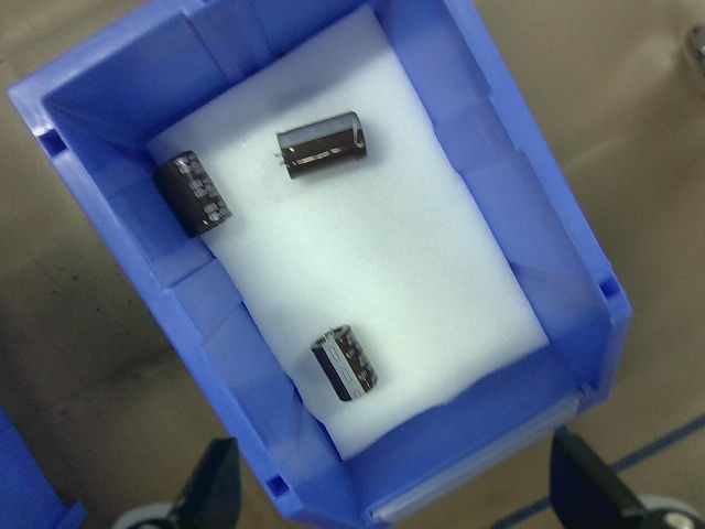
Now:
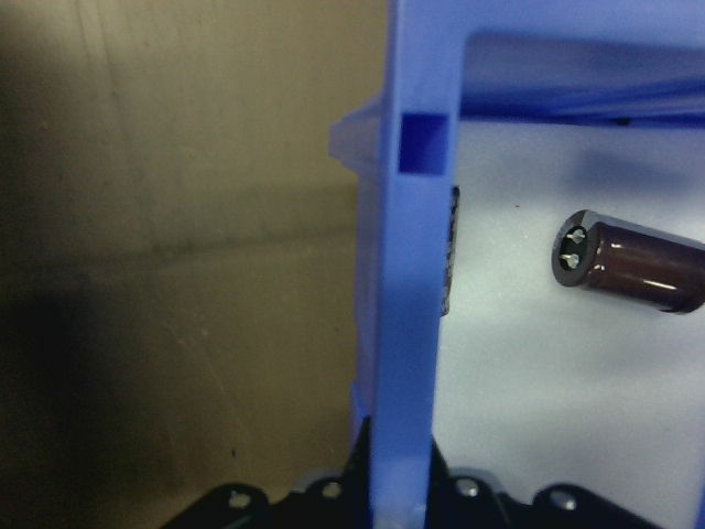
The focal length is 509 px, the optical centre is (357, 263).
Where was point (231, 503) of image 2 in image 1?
on the gripper
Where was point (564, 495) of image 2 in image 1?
on the gripper
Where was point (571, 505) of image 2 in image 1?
on the gripper
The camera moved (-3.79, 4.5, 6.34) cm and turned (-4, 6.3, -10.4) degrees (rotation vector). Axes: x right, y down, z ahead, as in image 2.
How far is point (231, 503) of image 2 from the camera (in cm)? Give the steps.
Same point in image 1: it moves with the camera, so can't triangulate
Depth by eye ≈ 11.0 cm
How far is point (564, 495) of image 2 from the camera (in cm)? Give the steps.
Same point in image 1: it moves with the camera, so can't triangulate
Depth by eye ≈ 11.0 cm
